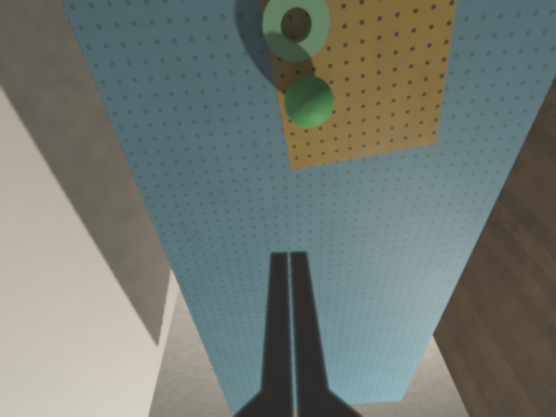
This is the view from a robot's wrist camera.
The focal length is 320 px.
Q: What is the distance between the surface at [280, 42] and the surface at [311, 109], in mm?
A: 76
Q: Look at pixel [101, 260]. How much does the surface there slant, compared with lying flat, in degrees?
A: 90
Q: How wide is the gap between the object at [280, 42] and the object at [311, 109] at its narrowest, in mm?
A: 16
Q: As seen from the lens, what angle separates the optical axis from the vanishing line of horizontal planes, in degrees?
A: 51
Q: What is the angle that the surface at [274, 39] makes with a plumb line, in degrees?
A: 90
